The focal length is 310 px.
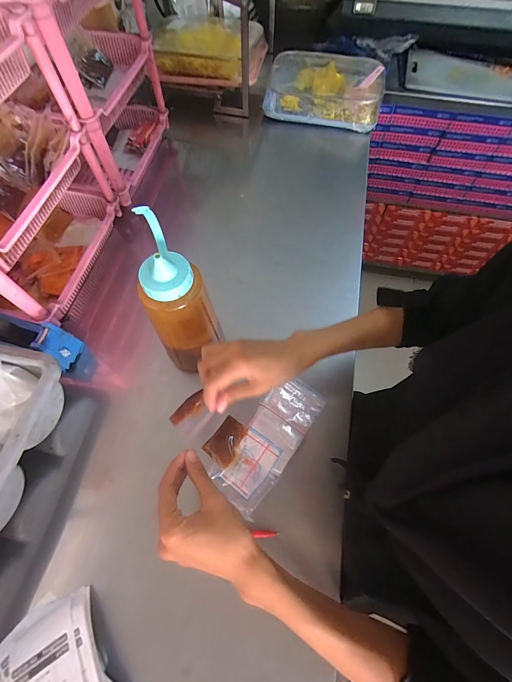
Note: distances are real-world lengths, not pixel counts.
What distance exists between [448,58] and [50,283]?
1373 millimetres

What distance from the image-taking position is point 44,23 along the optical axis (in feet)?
1.31

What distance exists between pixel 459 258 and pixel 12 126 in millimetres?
1752

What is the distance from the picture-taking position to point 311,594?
0.28 meters

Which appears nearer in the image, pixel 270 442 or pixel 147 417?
pixel 270 442

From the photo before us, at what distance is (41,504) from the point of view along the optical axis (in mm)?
473

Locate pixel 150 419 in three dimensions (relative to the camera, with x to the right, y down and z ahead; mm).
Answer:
(-171, 127, 496)

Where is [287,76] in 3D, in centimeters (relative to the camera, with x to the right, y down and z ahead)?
(9.5, -79.2, 91.6)

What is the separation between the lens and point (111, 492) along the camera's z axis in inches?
17.74

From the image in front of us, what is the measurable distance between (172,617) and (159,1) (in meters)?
1.41

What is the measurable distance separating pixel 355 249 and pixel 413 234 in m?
1.03

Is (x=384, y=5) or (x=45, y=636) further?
(x=384, y=5)

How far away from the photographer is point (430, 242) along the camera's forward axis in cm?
148.2

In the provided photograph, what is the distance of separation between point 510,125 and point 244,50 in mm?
874

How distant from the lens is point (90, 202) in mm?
647

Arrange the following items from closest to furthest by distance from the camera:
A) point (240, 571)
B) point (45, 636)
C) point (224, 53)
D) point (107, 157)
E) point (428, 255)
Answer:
point (240, 571), point (45, 636), point (107, 157), point (224, 53), point (428, 255)

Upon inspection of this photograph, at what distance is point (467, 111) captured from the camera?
96.9 cm

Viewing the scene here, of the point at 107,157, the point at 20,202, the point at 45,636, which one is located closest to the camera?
the point at 45,636

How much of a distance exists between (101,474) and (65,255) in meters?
0.42

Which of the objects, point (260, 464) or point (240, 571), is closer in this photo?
point (240, 571)

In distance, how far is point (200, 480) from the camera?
0.30m

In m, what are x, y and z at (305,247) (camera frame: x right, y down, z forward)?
(0.105, -0.200, 0.655)

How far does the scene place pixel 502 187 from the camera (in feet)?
3.74
